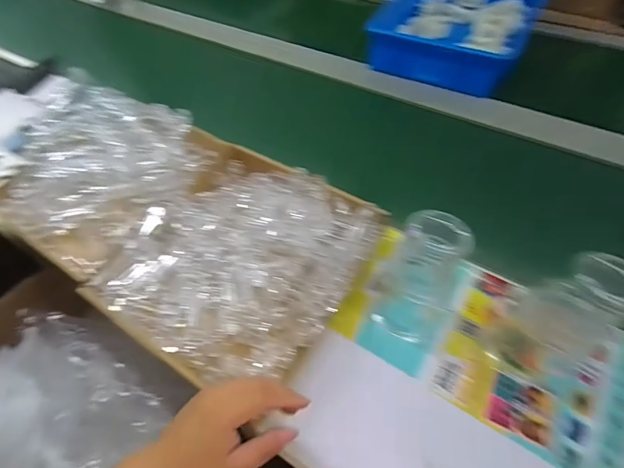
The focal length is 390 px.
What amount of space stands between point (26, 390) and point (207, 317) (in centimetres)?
36.2

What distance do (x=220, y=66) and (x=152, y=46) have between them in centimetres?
35.4

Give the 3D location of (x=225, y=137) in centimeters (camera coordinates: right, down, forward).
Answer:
(-23.6, -26.1, 103.0)

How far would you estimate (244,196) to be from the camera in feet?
1.81

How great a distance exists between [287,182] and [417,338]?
0.27 m

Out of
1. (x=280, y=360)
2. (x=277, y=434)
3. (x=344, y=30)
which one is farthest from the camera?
(x=344, y=30)

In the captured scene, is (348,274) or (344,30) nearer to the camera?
(348,274)

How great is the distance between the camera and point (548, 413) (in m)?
0.45

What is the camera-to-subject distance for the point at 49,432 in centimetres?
54.3

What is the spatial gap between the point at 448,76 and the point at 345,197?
0.48m

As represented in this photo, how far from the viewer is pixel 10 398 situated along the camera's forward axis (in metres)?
0.55

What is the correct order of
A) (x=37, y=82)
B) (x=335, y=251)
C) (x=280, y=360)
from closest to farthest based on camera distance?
(x=280, y=360), (x=335, y=251), (x=37, y=82)

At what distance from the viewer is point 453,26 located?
3.050ft

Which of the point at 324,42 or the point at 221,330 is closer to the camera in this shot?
the point at 221,330

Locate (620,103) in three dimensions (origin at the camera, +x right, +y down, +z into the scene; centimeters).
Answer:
(81.5, -34.9, 114.2)

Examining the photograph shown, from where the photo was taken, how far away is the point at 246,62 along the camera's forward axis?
36.92 inches

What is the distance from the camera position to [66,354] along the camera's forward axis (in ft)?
1.99

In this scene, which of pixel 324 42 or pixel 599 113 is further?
pixel 324 42

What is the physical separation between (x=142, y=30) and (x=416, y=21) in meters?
0.79

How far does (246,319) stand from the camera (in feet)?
1.53

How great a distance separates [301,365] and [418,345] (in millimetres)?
142

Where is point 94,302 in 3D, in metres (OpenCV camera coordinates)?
(-0.265, 0.083, 0.446)

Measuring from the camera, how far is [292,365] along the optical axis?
457mm
